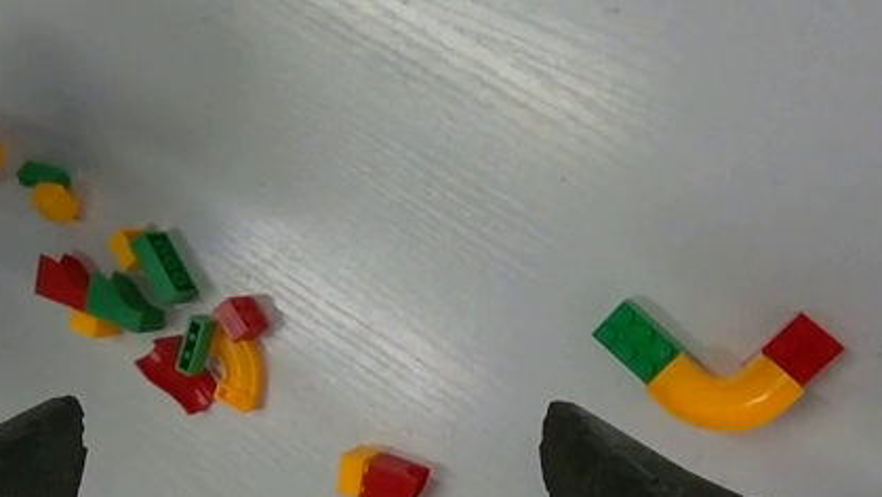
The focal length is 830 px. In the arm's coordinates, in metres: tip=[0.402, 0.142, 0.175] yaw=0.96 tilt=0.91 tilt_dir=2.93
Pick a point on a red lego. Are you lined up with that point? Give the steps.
Red lego: at (800, 350)
Spot straight below the gripper: (535, 342)
Offset right in the picture ~ 0.082 m
Offset up in the picture ~ 0.001 m
Picture right, in the arm's axes = (cos(yaw), sin(yaw)) = (cos(0.96), sin(0.96)) = (0.574, 0.819)
Picture up, in the arm's axes = (-sin(yaw), cos(yaw)) = (-0.819, 0.574)
Move = offset right * picture right + offset up * picture up = 0.082 * (0.574, 0.819) + 0.001 * (-0.819, 0.574) = (0.046, 0.068) m
Target = tip + move = (0.402, 0.142) + (0.046, 0.068) = (0.448, 0.210) m
Length of the move = sqrt(0.046**2 + 0.068**2) = 0.082 m
Lined up (within 0.02 m)? 0.082 >= 0.02, so no
